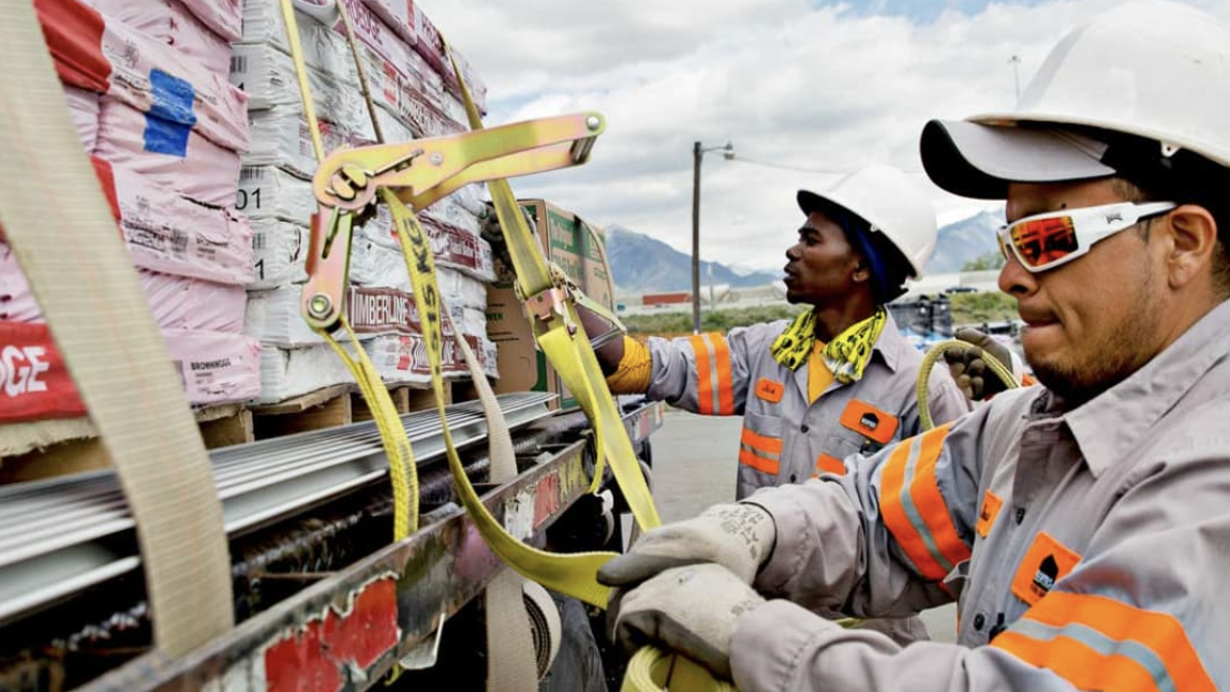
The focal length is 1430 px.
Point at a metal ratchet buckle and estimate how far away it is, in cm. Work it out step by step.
Pixel: (421, 189)
Opposite edges: (309, 244), (598, 115)
Size in pixels = √((598 − 309)² + (244 − 115)²) = 316 px
Physical size ≈ 26.0 cm
Depth = focal length × physical size ÷ size in pixels = 1430 × 26.0 ÷ 316 = 117.7 cm
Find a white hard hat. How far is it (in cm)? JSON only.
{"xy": [1139, 102], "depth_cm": 113.2}
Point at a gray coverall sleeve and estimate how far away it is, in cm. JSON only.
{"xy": [1069, 683], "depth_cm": 89.8}
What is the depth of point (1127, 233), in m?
1.130
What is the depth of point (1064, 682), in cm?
89.6
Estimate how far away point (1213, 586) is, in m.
0.913
